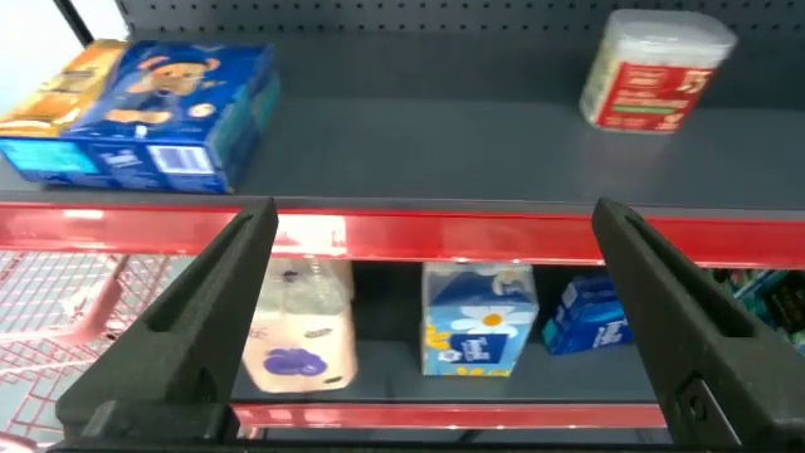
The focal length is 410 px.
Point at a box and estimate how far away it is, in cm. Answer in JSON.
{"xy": [479, 296], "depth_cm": 50.6}
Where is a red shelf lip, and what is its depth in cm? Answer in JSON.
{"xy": [260, 415], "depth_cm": 61.4}
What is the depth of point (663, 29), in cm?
32.7
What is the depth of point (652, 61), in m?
0.32
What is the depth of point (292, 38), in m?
0.50
